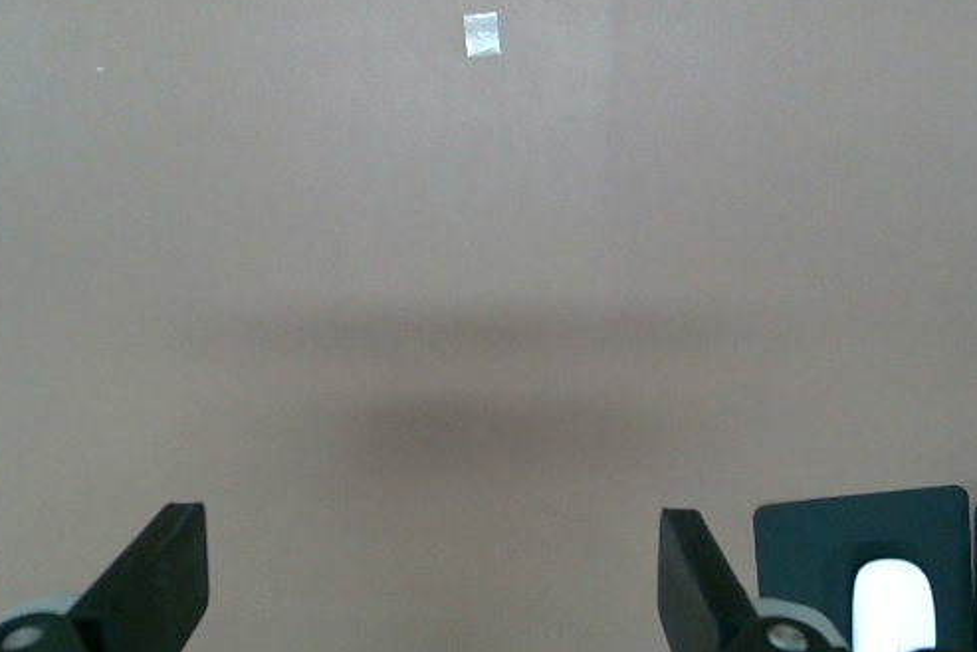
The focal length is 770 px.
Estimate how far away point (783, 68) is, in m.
0.544
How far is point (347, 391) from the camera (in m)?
0.578
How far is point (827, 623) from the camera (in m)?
0.567
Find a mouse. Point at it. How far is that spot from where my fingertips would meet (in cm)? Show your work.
Where the fingertips would meet: at (435, 524), depth ~ 16.4 cm
Mouse: at (894, 613), depth ~ 56.7 cm
Ahead = object depth - fingertip depth = 56.7 - 16.4 = 40.3 cm
Right of the fingertips ~ 31.7 cm
Down from the fingertips ~ 22.0 cm
Straight-line distance = sqrt(ahead**2 + right**2 + down**2) = sqrt(40.3**2 + 31.7**2 + 22.0**2) = 55.8 cm
